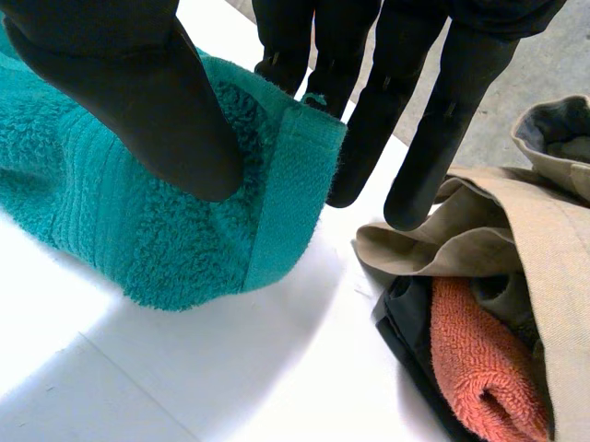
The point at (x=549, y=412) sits 6 inches from the camera.
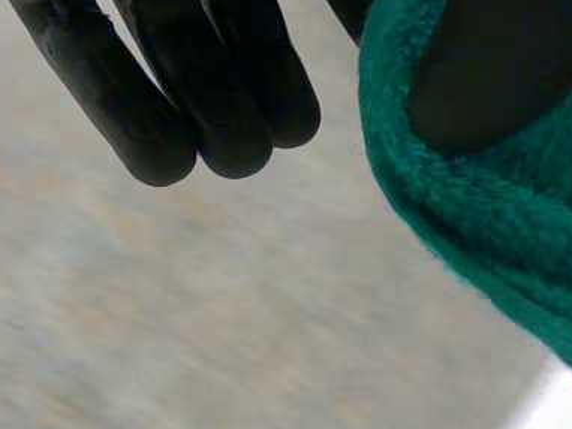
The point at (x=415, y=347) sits 24 inches from the camera.
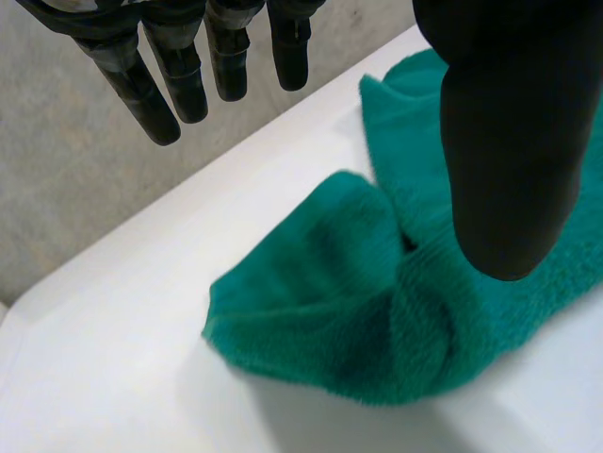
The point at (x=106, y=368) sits 15 inches from the camera.
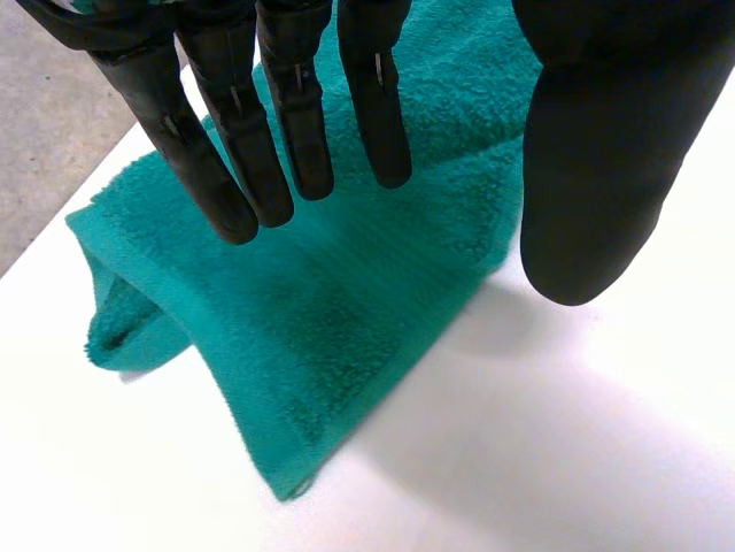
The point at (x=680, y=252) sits 7 inches from the camera.
